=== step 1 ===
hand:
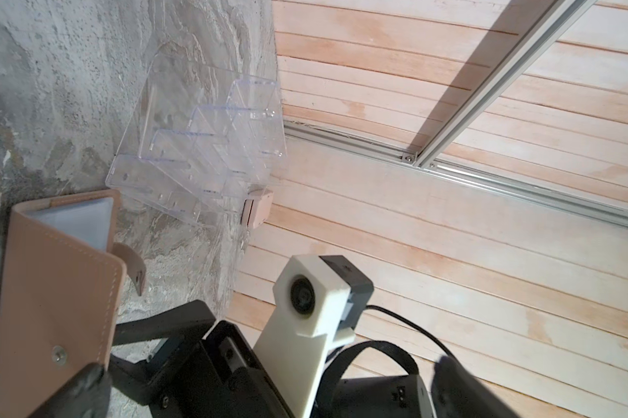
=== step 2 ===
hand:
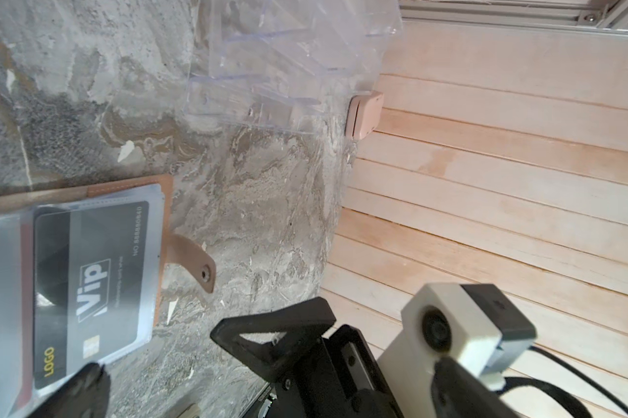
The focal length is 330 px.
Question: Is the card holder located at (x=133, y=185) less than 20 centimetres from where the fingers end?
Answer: yes

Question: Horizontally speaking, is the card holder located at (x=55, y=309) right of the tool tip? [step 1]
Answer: no

